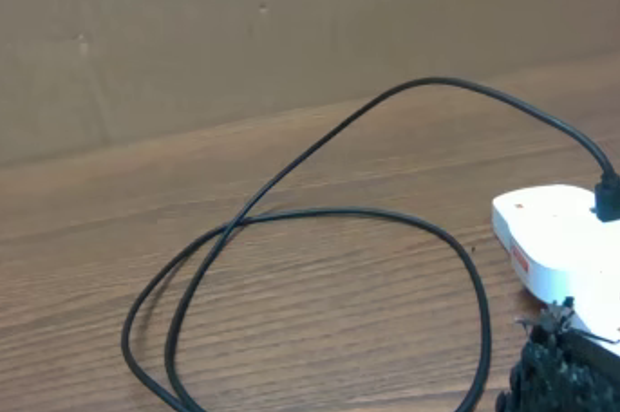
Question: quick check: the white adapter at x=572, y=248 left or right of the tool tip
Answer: Right

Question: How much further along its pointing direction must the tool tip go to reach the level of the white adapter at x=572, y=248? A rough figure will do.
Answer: 17 centimetres

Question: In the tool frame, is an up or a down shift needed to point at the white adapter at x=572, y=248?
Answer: Down

